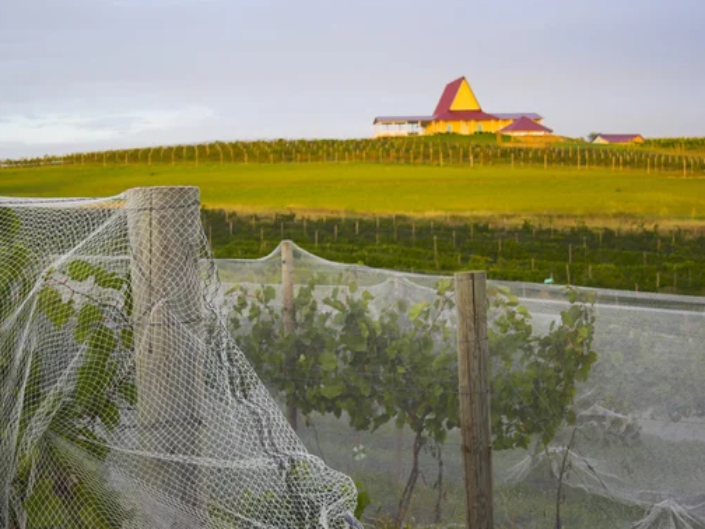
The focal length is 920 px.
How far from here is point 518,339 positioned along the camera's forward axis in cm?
530

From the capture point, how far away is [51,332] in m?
3.33

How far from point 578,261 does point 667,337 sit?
16.8 metres

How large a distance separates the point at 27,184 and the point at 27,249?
3882 centimetres

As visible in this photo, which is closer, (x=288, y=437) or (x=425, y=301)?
(x=288, y=437)

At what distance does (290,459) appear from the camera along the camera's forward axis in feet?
10.6

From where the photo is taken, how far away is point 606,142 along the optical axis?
77.9 meters

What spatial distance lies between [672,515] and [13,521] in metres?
3.45

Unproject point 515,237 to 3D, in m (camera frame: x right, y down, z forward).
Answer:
(4.44, -0.74, 25.23)

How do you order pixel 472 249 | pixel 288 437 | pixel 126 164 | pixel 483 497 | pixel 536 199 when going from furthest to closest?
pixel 126 164
pixel 536 199
pixel 472 249
pixel 483 497
pixel 288 437

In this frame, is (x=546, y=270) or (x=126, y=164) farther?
(x=126, y=164)

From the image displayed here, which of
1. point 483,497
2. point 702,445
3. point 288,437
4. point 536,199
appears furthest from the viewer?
point 536,199

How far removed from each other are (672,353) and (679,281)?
46.8 feet

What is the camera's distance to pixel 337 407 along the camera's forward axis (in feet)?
17.5

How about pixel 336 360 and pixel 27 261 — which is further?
pixel 336 360

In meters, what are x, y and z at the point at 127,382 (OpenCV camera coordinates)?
(-0.80, 0.42, 3.25)

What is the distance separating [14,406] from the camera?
10.6 ft

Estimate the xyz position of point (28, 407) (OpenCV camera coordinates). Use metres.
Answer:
(-1.13, 0.50, 3.20)

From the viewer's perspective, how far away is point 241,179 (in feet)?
136

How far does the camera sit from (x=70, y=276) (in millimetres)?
3314

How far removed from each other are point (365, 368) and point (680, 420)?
175 centimetres

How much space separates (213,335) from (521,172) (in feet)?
139

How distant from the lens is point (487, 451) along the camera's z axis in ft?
13.3
